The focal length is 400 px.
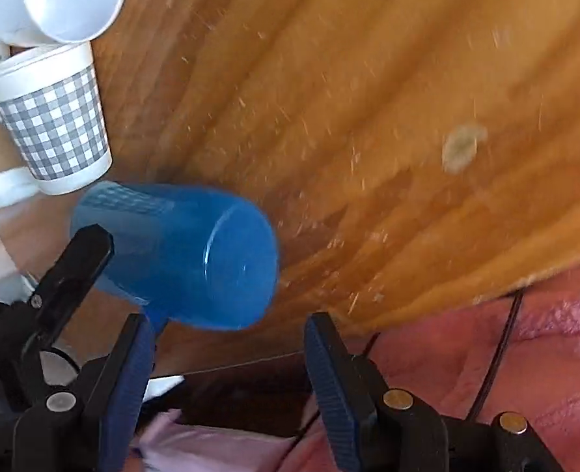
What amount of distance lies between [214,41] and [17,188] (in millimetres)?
286

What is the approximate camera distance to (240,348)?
261mm

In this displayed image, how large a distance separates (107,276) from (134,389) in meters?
0.107

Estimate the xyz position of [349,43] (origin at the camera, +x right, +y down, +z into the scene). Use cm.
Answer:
(2.2, -6.6, 12.8)

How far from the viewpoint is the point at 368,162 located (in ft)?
0.485

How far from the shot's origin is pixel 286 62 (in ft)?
0.475

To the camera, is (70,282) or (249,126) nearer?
(70,282)

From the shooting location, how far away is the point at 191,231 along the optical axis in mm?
150

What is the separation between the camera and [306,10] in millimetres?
129

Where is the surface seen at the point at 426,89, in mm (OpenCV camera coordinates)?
(46, -47, 122)

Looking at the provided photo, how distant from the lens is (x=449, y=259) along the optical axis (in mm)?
147

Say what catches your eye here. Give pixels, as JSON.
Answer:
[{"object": "pink garment", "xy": [548, 411]}]

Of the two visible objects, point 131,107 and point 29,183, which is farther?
point 29,183

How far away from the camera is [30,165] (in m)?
0.198

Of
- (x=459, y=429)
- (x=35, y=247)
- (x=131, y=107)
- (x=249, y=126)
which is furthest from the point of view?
(x=35, y=247)

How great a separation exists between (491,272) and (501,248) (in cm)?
1.1

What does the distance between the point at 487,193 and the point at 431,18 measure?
60 millimetres

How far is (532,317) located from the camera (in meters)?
0.181
